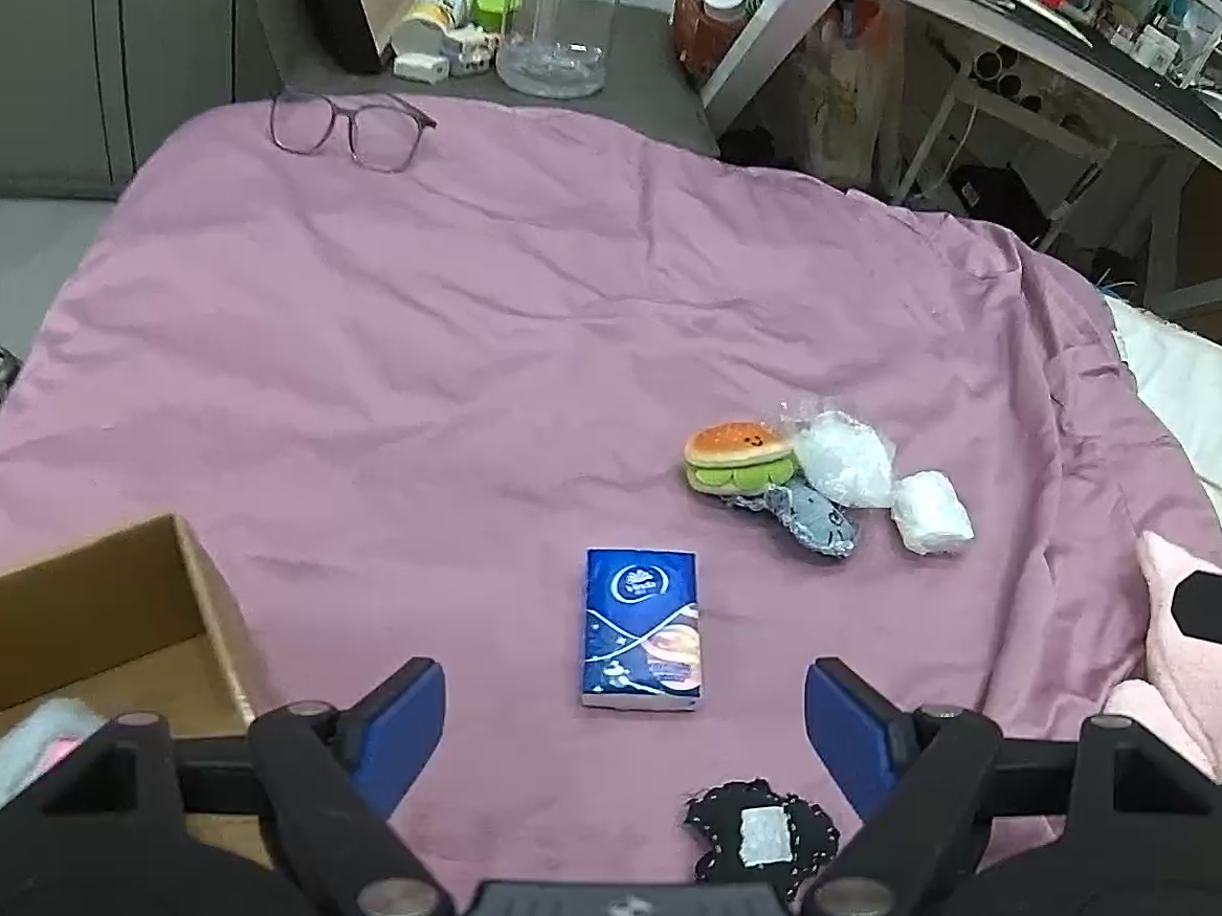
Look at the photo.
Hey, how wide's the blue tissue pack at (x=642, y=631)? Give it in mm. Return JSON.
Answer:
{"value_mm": 53}
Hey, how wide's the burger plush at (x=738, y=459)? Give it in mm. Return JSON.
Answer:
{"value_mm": 39}
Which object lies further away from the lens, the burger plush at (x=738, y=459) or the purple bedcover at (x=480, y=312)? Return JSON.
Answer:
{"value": "purple bedcover"}
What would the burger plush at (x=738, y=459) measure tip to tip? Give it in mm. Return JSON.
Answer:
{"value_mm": 58}
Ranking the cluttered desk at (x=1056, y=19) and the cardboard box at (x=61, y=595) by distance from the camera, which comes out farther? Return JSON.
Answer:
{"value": "cluttered desk"}
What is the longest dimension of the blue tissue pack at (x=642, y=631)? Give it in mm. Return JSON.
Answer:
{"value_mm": 76}
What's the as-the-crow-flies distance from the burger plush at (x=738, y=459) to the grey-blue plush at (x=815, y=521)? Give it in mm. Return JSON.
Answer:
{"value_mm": 53}
